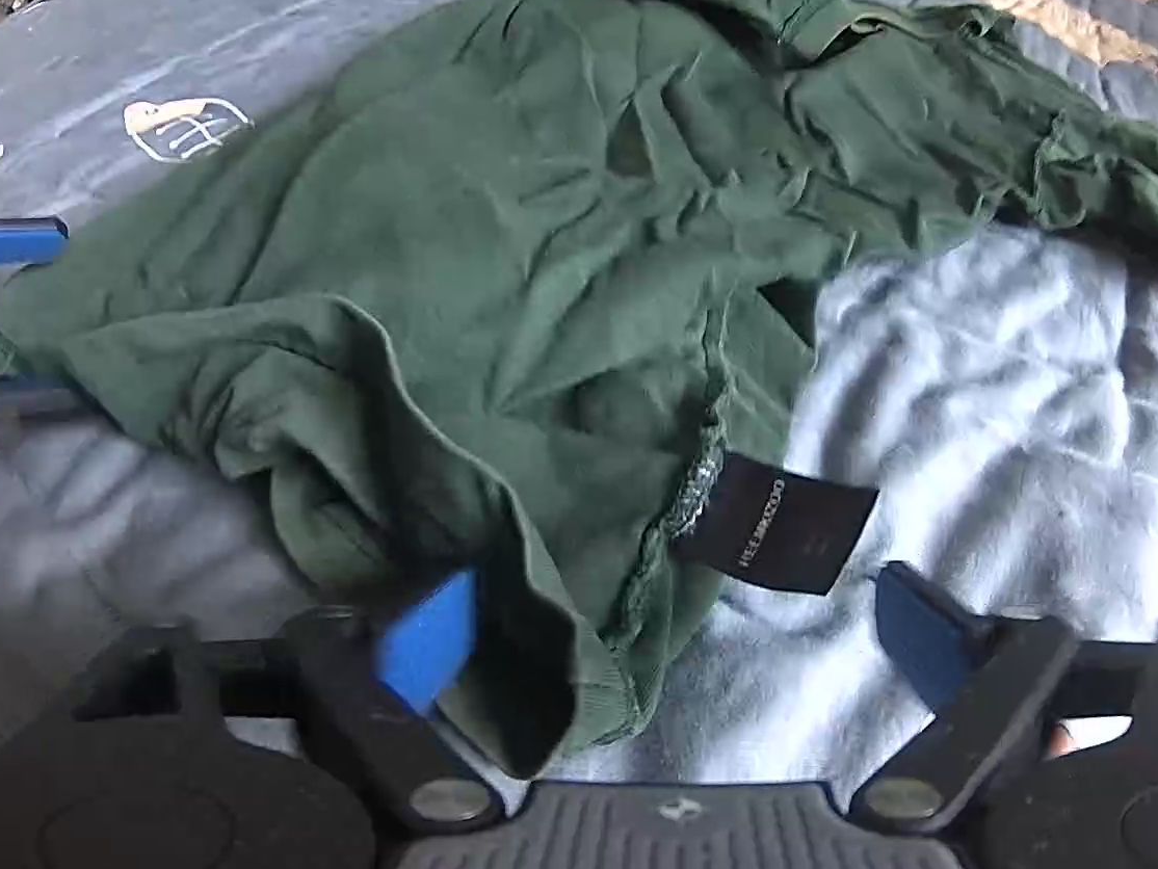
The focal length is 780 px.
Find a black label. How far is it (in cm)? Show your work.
Location: (774, 528)
Endpoints: (758, 588), (787, 471)
Apparent span = sqrt((787 - 758)**2 + (588 - 471)**2) = 121 px
Actual span ~ 2.5 cm
Depth = focal length * actual span / apparent span = 780 * 2.5 / 121 = 16.1 cm
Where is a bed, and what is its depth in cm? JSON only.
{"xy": [1154, 440], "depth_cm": 24.1}
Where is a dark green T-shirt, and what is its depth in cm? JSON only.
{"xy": [520, 232], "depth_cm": 21.9}
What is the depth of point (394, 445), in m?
0.16
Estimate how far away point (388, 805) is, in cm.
5.7
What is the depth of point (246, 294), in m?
0.19
